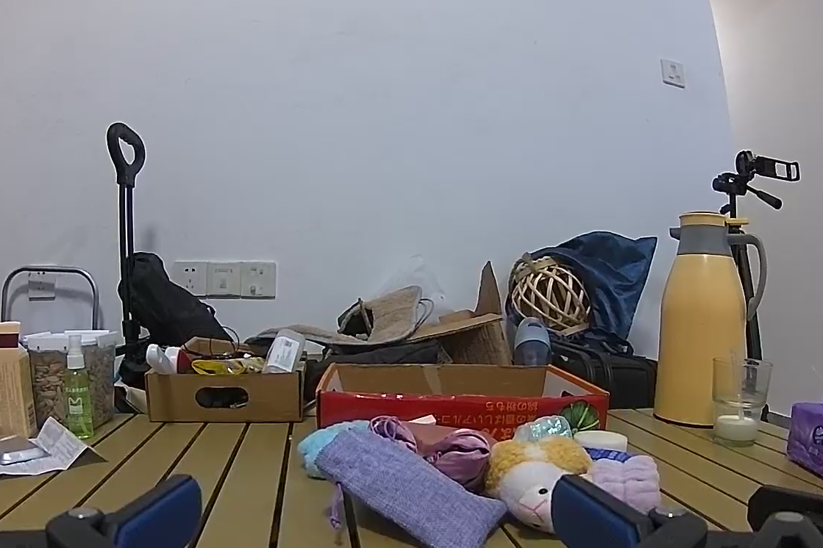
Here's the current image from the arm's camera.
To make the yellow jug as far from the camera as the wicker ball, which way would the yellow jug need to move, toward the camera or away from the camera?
Away from the camera.
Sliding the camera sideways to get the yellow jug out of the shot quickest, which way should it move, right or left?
Left.
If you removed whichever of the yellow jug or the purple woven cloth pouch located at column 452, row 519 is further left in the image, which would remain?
The yellow jug.
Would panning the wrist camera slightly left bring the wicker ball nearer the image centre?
No.
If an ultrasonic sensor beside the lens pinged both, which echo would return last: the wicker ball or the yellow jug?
The wicker ball.
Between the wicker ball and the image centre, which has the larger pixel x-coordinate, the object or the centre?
The object.
